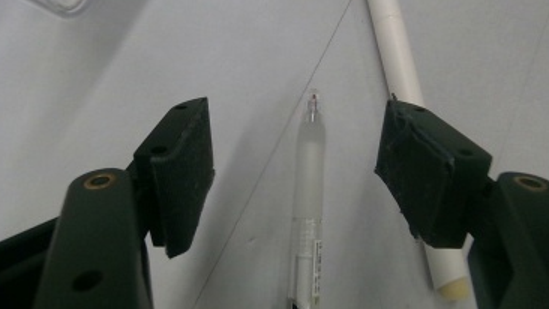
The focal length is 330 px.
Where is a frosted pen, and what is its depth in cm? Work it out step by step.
Pixel: (311, 141)
Edges: (292, 214), (321, 215)
Span in the image = sqrt((321 - 292)^2 + (215 - 214)^2) = 29 px
True span ≈ 1.2 cm
Depth = focal length * true span / span in the image = 330 * 1.2 / 29 = 13.7 cm
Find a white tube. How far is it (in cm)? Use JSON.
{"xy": [447, 267], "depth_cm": 12.5}
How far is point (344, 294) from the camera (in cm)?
12.9
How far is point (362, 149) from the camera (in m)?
0.142
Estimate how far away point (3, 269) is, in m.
0.066
